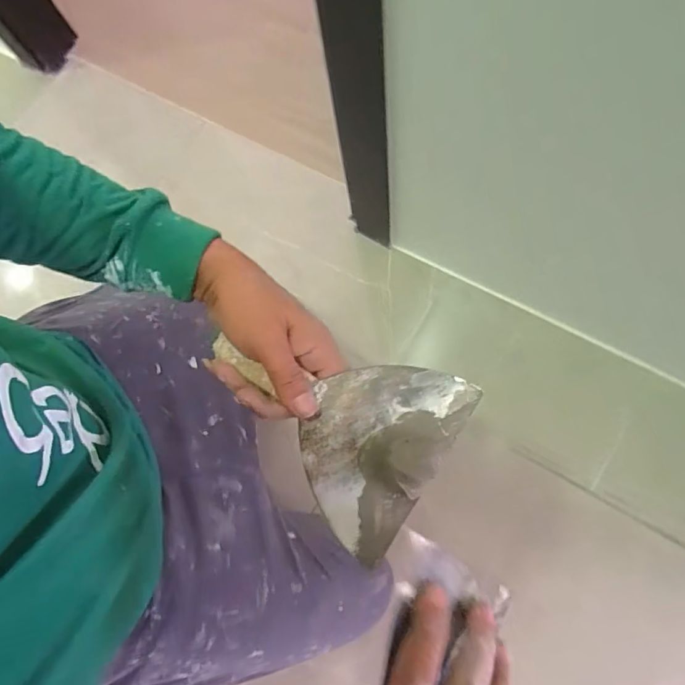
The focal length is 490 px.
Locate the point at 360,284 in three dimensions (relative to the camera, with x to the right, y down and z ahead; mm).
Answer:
(32, -105, 894)

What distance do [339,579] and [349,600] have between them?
32 millimetres

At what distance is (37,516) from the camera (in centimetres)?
27.5

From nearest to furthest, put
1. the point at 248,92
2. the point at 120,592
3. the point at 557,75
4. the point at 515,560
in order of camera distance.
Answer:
the point at 120,592 < the point at 557,75 < the point at 515,560 < the point at 248,92

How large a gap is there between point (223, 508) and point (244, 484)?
4.0cm

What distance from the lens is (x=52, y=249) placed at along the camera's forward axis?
365mm

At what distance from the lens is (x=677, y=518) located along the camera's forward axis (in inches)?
28.22

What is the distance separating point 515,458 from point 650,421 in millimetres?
206

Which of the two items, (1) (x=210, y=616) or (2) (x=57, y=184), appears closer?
(2) (x=57, y=184)

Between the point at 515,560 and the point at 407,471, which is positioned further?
the point at 515,560

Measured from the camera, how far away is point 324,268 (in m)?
0.906

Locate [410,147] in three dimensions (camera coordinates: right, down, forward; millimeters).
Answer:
(106, -305, 772)

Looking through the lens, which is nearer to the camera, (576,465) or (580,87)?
(580,87)

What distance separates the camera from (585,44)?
0.604 m

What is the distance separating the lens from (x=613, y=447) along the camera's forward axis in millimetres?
752

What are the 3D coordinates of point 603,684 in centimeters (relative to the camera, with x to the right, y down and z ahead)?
(35.7, 46.6, 67.3)

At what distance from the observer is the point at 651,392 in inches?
29.59

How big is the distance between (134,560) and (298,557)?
27.3 centimetres

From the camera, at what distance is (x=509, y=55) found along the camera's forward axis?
0.638 metres

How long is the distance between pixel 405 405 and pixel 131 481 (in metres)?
0.226

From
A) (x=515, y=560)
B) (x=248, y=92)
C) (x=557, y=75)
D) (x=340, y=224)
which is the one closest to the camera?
(x=557, y=75)

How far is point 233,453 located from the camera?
0.607 metres

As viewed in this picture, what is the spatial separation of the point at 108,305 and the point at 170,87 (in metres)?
0.816
